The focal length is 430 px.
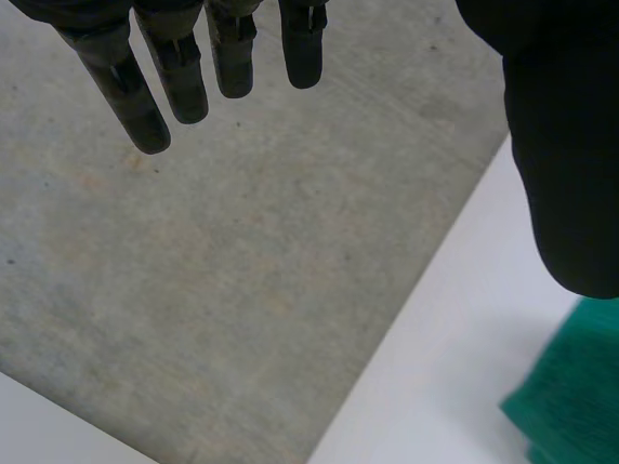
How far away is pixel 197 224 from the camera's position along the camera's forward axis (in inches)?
22.13

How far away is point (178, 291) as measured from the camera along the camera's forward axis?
559 mm

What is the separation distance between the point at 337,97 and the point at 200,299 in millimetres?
325

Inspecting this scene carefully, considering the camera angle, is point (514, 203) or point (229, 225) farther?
point (229, 225)

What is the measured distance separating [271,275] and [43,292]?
11.60 inches

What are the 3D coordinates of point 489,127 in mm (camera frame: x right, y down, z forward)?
(250, -146, 589)

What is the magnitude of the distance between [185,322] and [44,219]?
22.5 cm

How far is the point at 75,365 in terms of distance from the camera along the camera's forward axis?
0.551m

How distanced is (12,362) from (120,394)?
0.144 meters

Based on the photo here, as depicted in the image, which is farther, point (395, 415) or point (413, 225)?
point (413, 225)

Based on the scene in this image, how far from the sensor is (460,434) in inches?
12.17

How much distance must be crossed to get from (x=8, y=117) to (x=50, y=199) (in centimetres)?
11.7

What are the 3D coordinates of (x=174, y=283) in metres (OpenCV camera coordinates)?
(-0.177, 0.069, 0.559)

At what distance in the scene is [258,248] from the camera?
22.28 inches

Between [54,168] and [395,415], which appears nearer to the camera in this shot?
[395,415]

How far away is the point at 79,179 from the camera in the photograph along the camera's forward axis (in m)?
0.555

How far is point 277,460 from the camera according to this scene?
22.10 inches

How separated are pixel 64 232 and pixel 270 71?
0.341 m

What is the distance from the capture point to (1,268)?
1.798 feet

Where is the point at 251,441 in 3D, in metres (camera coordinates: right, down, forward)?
(-0.078, 0.282, 0.560)

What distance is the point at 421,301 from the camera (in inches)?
20.72
